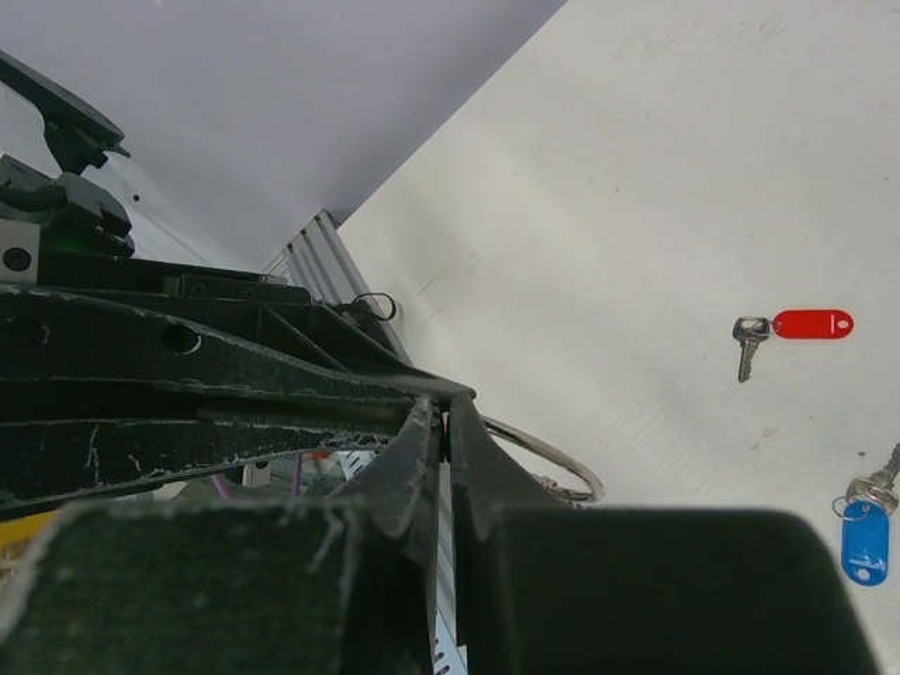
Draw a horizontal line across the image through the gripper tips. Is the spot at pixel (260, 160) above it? Yes
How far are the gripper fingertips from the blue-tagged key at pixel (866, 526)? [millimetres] 323 millimetres
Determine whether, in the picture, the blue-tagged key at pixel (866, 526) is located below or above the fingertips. Below
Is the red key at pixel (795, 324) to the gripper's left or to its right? Right
